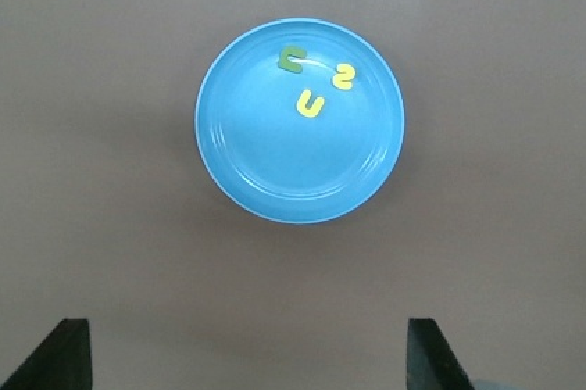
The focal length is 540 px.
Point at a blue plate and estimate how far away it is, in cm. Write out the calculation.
Pixel: (300, 106)
Opposite edges: (196, 120), (403, 120)
Apparent size = 403 − 196 = 207 px
Actual size ≈ 19.6 cm
Distance from the camera = focal length × actual size / apparent size = 540 × 19.6 / 207 = 51.1 cm
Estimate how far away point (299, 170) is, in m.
0.535
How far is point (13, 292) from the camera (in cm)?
57.2
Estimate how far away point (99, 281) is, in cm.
56.8
